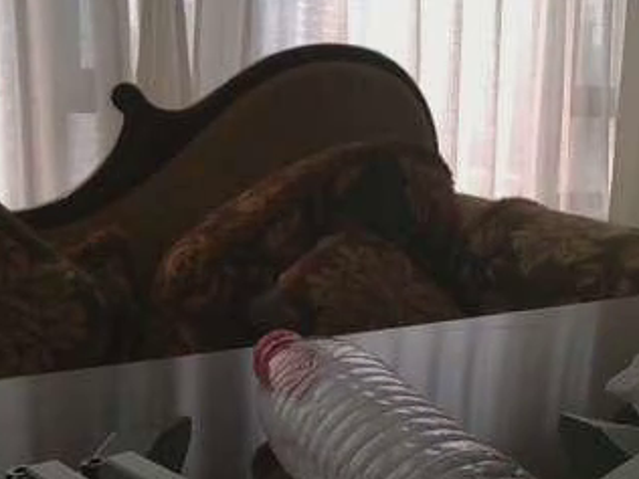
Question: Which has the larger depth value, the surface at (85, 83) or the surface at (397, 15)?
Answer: the surface at (397, 15)

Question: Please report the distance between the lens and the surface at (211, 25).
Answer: around 2.33 m

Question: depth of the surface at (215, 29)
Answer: around 2.33 m

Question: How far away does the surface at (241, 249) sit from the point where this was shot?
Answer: around 1.53 m

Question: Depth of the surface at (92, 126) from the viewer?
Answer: around 2.20 m

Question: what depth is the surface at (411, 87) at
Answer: around 1.93 m

